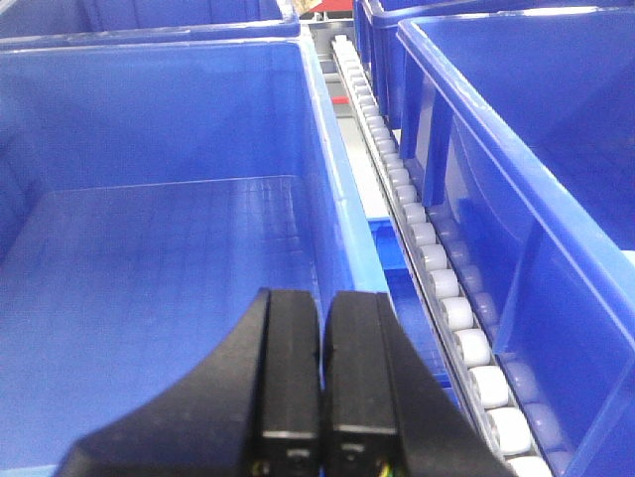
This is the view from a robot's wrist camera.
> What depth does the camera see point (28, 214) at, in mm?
520 millimeters
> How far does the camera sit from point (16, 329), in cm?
41.0 centimeters
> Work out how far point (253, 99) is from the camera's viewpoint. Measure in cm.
51.2 centimeters
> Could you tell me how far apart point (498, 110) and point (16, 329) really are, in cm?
56.6 centimeters
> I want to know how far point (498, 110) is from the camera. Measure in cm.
61.1 centimeters
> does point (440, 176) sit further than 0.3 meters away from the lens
Yes
